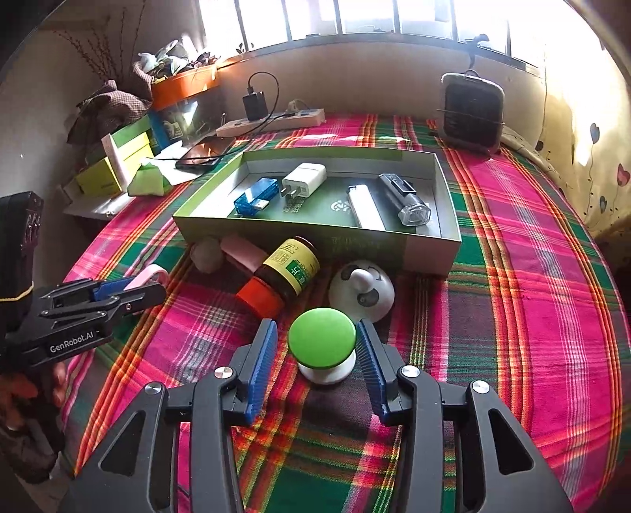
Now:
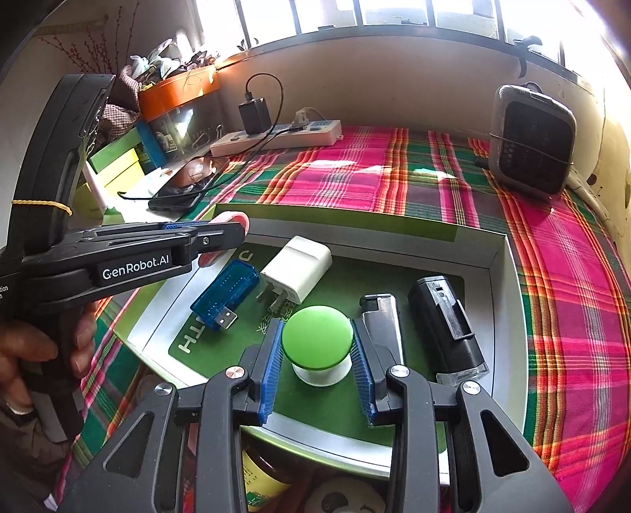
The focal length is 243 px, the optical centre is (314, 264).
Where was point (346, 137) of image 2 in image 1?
[328, 121]
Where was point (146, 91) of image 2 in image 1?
[159, 84]
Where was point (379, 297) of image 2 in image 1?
[357, 186]
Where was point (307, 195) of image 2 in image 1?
hidden
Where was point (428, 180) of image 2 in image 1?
[390, 142]
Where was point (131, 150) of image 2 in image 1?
[143, 134]
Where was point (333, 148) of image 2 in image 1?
[319, 127]
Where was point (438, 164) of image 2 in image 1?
[398, 134]
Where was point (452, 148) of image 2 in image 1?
[412, 125]
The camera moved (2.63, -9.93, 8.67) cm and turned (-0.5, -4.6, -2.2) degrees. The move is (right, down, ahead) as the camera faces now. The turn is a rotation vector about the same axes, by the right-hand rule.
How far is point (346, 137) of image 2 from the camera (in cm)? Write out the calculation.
Same point in image 1: (328, 121)
Lens distortion: too large to triangulate
Estimated depth ≈ 37.9 cm
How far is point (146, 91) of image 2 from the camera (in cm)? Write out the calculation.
Same point in image 1: (159, 84)
Lens distortion: too large to triangulate
Estimated depth ≈ 34.4 cm
